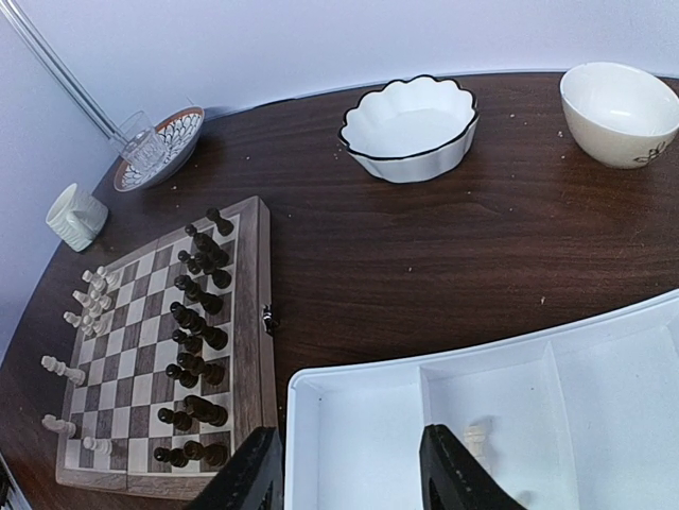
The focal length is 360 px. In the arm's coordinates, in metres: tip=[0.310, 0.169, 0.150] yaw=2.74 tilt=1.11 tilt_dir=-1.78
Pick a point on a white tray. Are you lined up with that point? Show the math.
White tray: at (576, 401)
Where the gripper would land, going straight down: (428, 467)
Gap right in the image ≈ 0.100 m
Gap up in the image ≈ 0.024 m
Image right, in the arm's axes = (cos(yaw), sin(yaw)) = (cos(2.74), sin(2.74)) = (-0.920, 0.391)
Image up, in the arm's axes = (-sin(yaw), cos(yaw)) = (-0.391, -0.920)
Move = gap right · image right + gap up · image up = 0.100 · (-0.920, 0.391) + 0.024 · (-0.391, -0.920) = (-0.101, 0.017) m
New position = tip + move = (0.310, 0.169) + (-0.101, 0.017) = (0.209, 0.186) m
Length of the move = √((-0.101)² + 0.017²) = 0.102 m
Lined up (within 0.02 m)? 0.102 ≥ 0.02, so no
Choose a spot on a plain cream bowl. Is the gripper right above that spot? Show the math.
Plain cream bowl: at (621, 112)
Where the gripper would land, going straight down: (428, 467)
Gap right in the image ≈ 0.245 m
Gap up in the image ≈ 0.254 m
Image right, in the arm's axes = (cos(yaw), sin(yaw)) = (cos(2.74), sin(2.74)) = (-0.920, 0.391)
Image up, in the arm's axes = (-sin(yaw), cos(yaw)) = (-0.391, -0.920)
Move = gap right · image right + gap up · image up = 0.245 · (-0.920, 0.391) + 0.254 · (-0.391, -0.920) = (-0.325, -0.138) m
New position = tip + move = (0.310, 0.169) + (-0.325, -0.138) = (-0.015, 0.031) m
Length of the move = √((-0.325)² + (-0.138)²) = 0.353 m
Lined up (within 0.02 m)? 0.353 ≥ 0.02, so no
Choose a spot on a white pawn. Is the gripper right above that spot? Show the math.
White pawn: at (53, 366)
Where the gripper would land, going straight down: (428, 467)
Gap right in the image ≈ -0.359 m
Gap up in the image ≈ 0.067 m
Image right, in the arm's axes = (cos(yaw), sin(yaw)) = (cos(2.74), sin(2.74)) = (-0.920, 0.391)
Image up, in the arm's axes = (-sin(yaw), cos(yaw)) = (-0.391, -0.920)
Move = gap right · image right + gap up · image up = -0.359 · (-0.920, 0.391) + 0.067 · (-0.391, -0.920) = (0.304, -0.202) m
New position = tip + move = (0.310, 0.169) + (0.304, -0.202) = (0.614, -0.033) m
Length of the move = √(0.304² + (-0.202)²) = 0.365 m
Lined up (within 0.02 m)? 0.365 ≥ 0.02, so no
